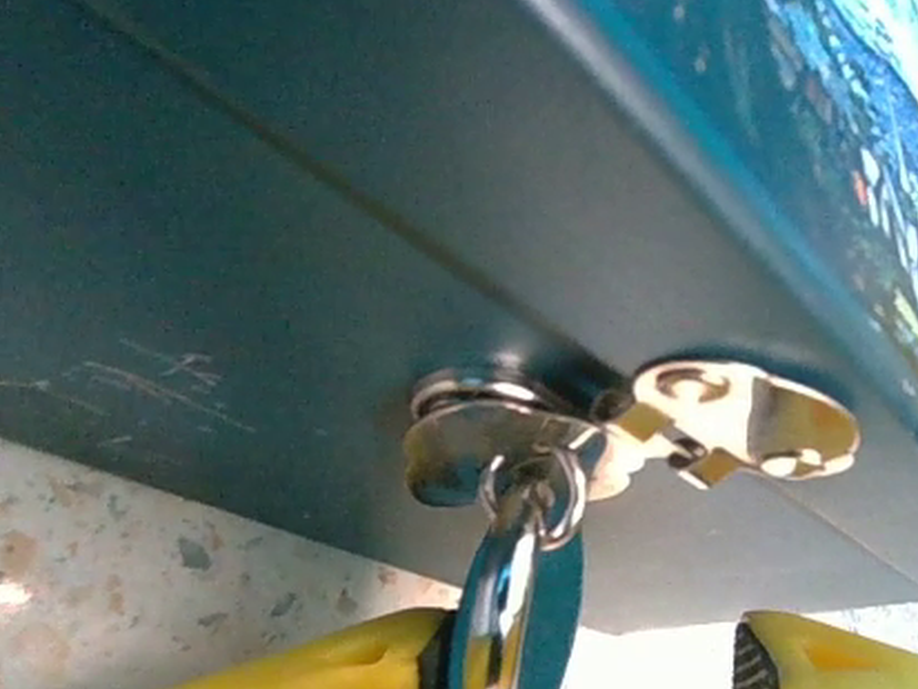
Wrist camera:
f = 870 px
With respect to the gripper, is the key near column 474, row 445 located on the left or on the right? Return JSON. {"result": "left"}
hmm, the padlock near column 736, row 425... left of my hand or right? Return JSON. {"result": "right"}
